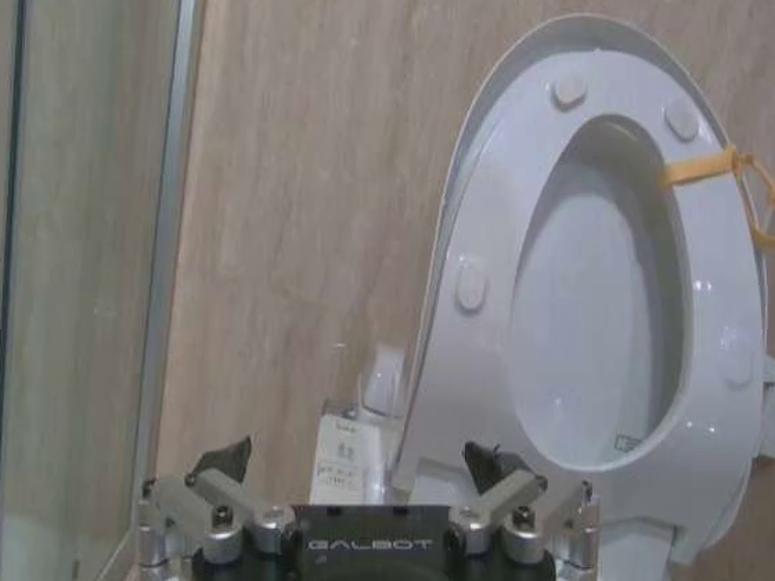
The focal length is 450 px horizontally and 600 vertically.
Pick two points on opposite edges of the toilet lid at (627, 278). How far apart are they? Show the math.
Actual span ≈ 35.5 cm
Edge pixels: (436, 246), (761, 302)
Span in pixels = sqrt((761 - 436)^2 + (302 - 246)^2) = 330 px
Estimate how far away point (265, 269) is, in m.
0.822
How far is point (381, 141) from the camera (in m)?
0.789
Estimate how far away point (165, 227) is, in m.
0.793
